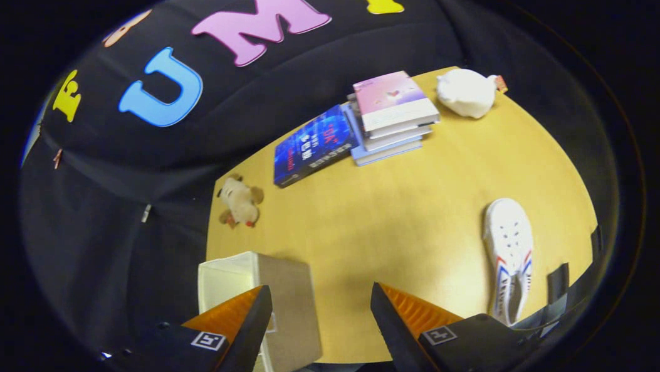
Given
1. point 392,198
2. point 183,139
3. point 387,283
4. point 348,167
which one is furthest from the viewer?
point 183,139

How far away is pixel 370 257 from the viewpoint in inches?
14.46

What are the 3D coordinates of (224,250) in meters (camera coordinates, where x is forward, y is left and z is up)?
(0.595, 0.356, -0.242)

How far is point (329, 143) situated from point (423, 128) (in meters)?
0.226

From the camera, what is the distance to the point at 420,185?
0.395m

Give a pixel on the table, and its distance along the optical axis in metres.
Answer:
(390,225), 0.383 metres

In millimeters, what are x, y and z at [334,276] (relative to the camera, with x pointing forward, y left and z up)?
(379, -10, -210)

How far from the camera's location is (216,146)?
30.51 inches

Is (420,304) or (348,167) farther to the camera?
(348,167)

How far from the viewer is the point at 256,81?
0.590 metres

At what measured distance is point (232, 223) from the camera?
0.576 metres

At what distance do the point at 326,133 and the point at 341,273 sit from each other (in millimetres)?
391

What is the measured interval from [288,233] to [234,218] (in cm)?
20.5

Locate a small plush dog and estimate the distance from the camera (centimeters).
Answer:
(239, 201), 57.8 centimeters

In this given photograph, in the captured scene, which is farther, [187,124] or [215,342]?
[187,124]

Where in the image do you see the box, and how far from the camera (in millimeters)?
(292, 309), 294 millimeters

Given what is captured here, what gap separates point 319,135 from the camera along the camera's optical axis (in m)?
0.538

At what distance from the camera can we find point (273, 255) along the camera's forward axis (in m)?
0.486

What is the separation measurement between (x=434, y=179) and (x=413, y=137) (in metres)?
0.115

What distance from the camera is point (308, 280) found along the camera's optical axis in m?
0.383

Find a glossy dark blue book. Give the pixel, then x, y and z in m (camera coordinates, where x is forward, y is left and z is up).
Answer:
[313, 145], at (0.538, 0.044, 0.126)
